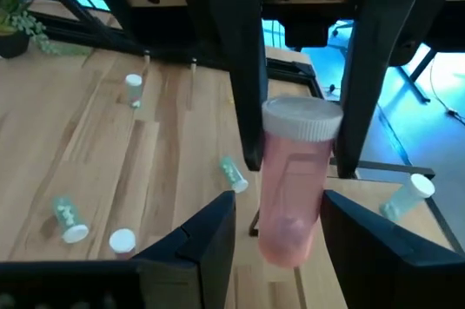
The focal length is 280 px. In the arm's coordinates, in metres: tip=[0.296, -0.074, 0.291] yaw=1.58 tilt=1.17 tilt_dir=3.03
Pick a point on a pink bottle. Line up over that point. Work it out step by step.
Pink bottle: at (293, 187)
Spot straight below the gripper: (283, 201)
Gap right in the image: about -0.001 m
Gap up in the image: about -0.002 m
Image right, in the arm's axes = (cos(yaw), sin(yaw)) = (cos(1.58), sin(1.58)) = (-0.009, 1.000)
Image up, in the arm's axes = (-sin(yaw), cos(yaw)) = (-1.000, -0.009)
Move = gap right * image right + gap up * image up = -0.001 * (-0.009, 1.000) + (-0.002) * (-1.000, -0.009) = (0.002, -0.001) m
New position = tip + move = (0.296, -0.074) + (0.002, -0.001) = (0.298, -0.075) m
Length of the move = sqrt(0.002^2 + (-0.001)^2) = 0.002 m
Lined up already (within 0.02 m)? 0.002 < 0.02, so yes
